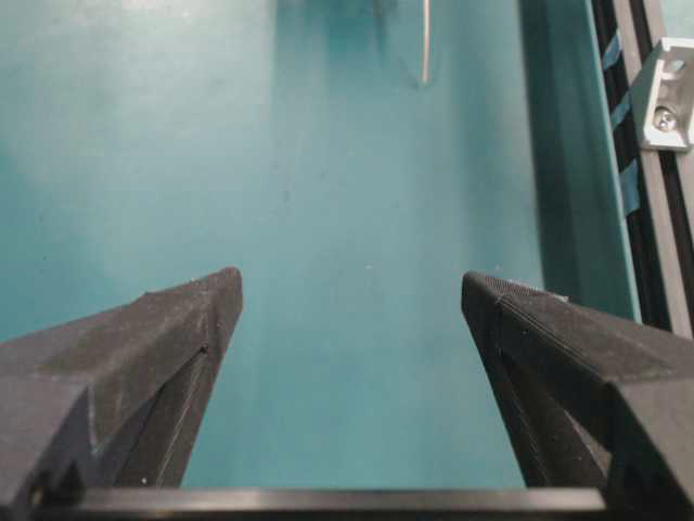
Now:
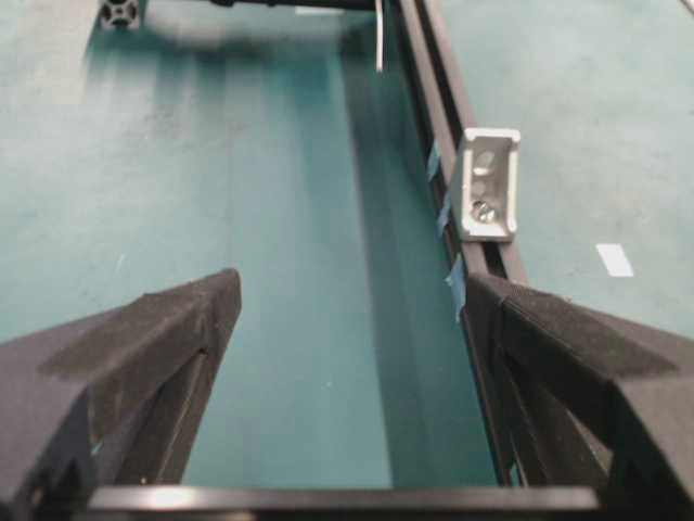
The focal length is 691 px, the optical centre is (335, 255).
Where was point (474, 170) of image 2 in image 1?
[661, 77]
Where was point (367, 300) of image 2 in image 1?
[533, 188]
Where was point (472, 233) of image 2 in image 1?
[652, 143]
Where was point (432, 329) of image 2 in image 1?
[593, 221]
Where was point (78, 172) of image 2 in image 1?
[256, 40]
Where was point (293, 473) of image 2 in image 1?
[468, 347]
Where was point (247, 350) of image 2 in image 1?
[425, 232]
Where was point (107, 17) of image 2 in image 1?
out of view
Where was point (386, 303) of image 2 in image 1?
[551, 192]
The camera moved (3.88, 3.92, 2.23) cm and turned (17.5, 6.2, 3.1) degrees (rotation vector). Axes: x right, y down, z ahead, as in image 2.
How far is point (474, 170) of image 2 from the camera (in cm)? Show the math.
Match in image 1: (661, 77)
Lens distortion: small
Without the rotation = (661, 77) rotated by (-17.5, -6.2, -3.1) degrees = (561, 281)
Shift in y = 281 - 170 = 111 px
Pixels from centre = 281 - 255 = 26 px
Depth = (focal length × move down - pixels from centre × move ahead) / shift = (691 × 3.92 - 26 × 2.23) / 111 = (2708.72 - 57.98) / 111 = 2650.74 / 111 = 23.9 cm
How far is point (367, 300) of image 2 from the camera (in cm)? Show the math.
Match in image 1: (533, 188)
Lens distortion: small
Without the rotation = (533, 188) rotated by (-17.5, -6.2, -3.1) degrees = (458, 392)
Shift in y = 392 - 300 = 92 px
Pixels from centre = 392 - 255 = 137 px
Depth = (focal length × move down - pixels from centre × move ahead) / shift = (691 × 3.92 - 137 × 2.23) / 92 = (2708.72 - 305.51) / 92 = 2403.21 / 92 = 26.1 cm
